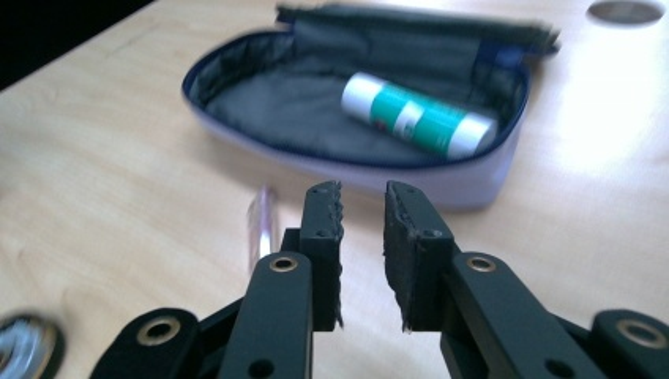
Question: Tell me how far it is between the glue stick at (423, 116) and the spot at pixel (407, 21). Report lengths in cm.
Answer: 7.9

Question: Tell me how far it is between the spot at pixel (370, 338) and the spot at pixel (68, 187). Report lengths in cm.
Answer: 25.2

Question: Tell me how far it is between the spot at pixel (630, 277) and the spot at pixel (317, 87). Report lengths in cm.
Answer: 22.2

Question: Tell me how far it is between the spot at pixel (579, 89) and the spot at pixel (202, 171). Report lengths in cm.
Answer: 26.6

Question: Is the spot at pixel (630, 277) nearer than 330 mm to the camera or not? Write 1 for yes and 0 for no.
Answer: 1

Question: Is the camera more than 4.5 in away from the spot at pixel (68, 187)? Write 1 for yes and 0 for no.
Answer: 1

